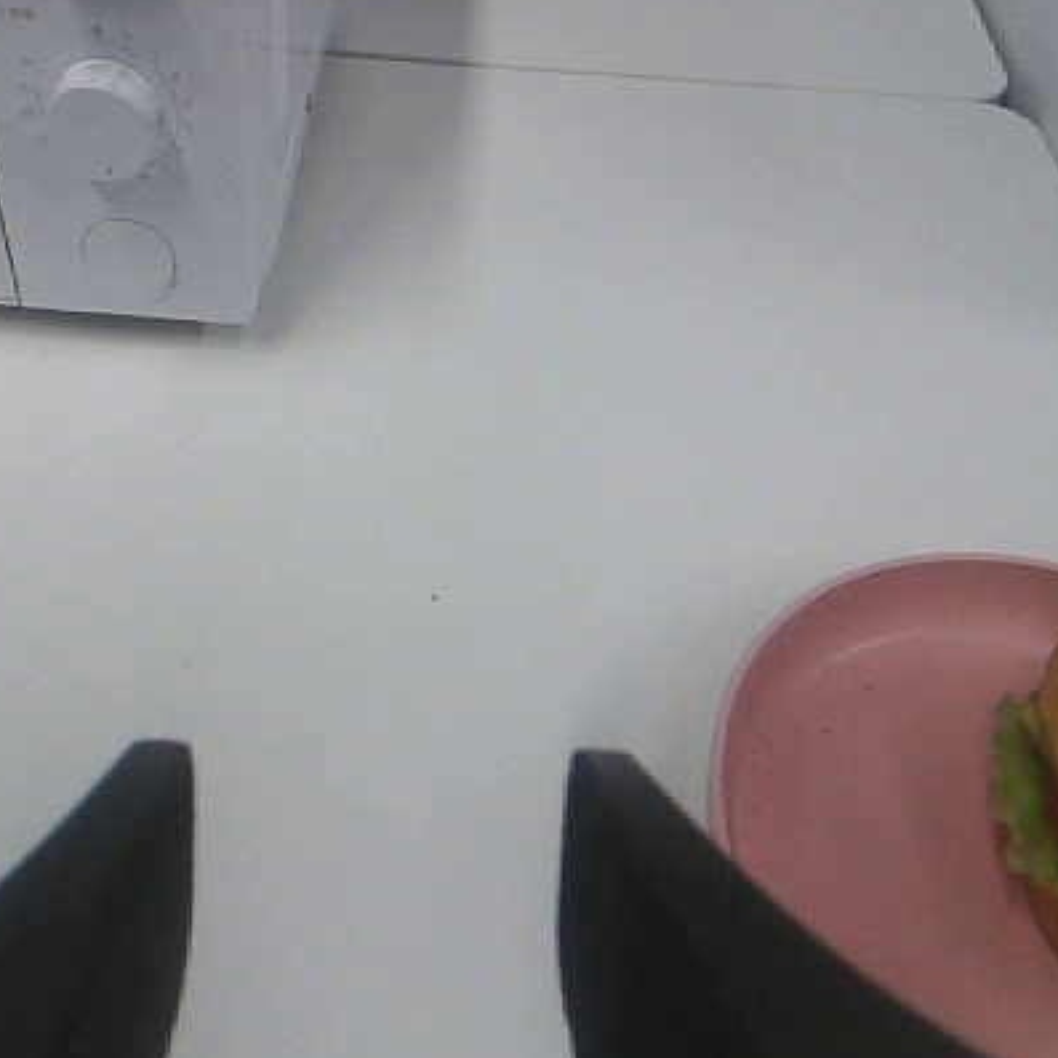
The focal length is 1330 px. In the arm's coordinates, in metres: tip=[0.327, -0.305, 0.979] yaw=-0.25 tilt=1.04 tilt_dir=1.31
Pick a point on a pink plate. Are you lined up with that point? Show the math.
Pink plate: pixel (840, 779)
Going straight down, the gripper lands: below the image
Error right in the image ≈ 0.137 m
Error up in the image ≈ 0.133 m
Image right, in the arm's axes = (cos(yaw), sin(yaw)) = (cos(-0.25), sin(-0.25)) = (0.969, -0.247)
Image up, in the arm's axes = (-sin(yaw), cos(yaw)) = (0.247, 0.969)
Move = error right × image right + error up × image up = 0.137 × (0.969, -0.247) + 0.133 × (0.247, 0.969) = (0.166, 0.095) m
Target = tip + move = (0.327, -0.305) + (0.166, 0.095) = (0.493, -0.210) m
Distance to move = √(0.166² + 0.095²) = 0.191 m
Lined up (within 0.02 m)? 0.191 ≥ 0.02, so no
